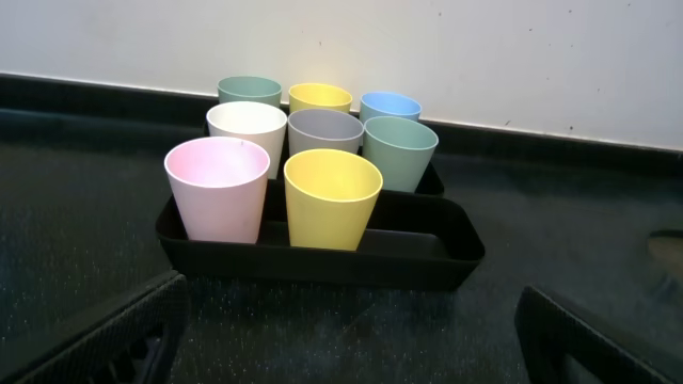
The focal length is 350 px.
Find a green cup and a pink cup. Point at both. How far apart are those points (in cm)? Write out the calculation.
Green cup: pixel (399, 131), depth ~ 40.0 cm
Pink cup: pixel (217, 165), depth ~ 29.1 cm
Offset across the image ~ 18.0 cm
Depth offset = 40.0 - 29.1 = 10.9 cm
Straight-line distance = sqrt(offset across the image**2 + depth offset**2) = sqrt(18.0**2 + 10.9**2) = 21.0 cm
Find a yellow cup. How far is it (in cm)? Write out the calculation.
Pixel: (333, 186)
Edge pixels: (328, 247), (335, 149)
Size in the image = sqrt((335 - 328)**2 + (247 - 149)**2) = 98 px
Physical size ~ 8.4 cm
Depth = focal length * physical size / size in the image = 350 * 8.4 / 98 = 30.0 cm
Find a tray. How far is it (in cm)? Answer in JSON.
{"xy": [430, 244], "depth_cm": 35.1}
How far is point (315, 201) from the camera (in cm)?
24.1
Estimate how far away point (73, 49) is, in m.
0.480
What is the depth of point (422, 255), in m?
0.335
